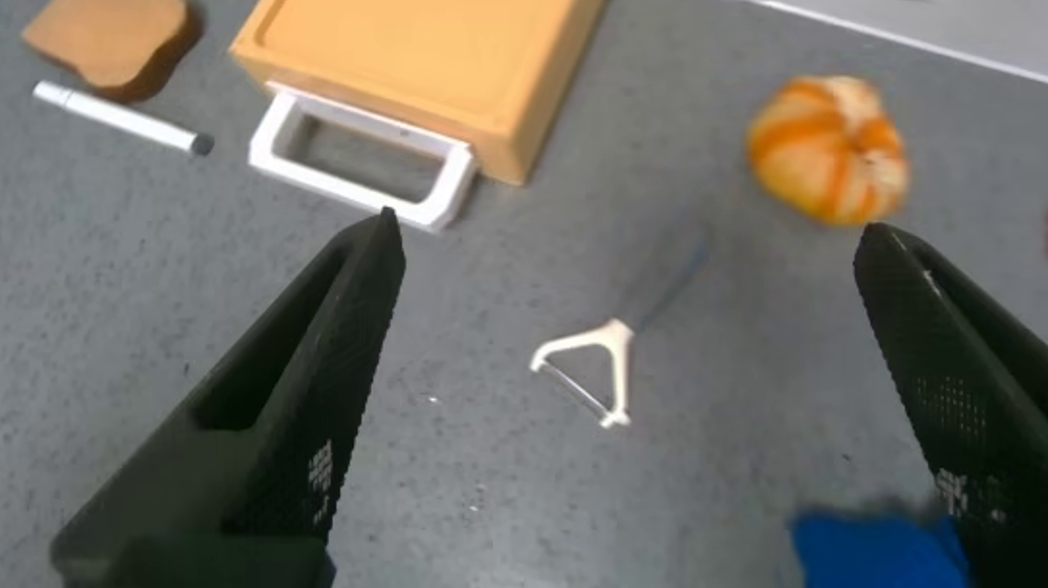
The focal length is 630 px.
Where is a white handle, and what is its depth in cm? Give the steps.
Pixel: (428, 213)
Edges: (347, 202), (376, 115)
Apparent size = sqrt((376 - 347)**2 + (202 - 115)**2) = 92 px
Physical size ~ 6.0 cm
Distance = focal length * physical size / apparent size = 630 * 6.0 / 92 = 41.1 cm
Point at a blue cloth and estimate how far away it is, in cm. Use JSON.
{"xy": [876, 559], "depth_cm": 32.1}
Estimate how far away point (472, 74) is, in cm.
38.7
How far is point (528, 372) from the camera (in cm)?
40.3
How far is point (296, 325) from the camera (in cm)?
9.9
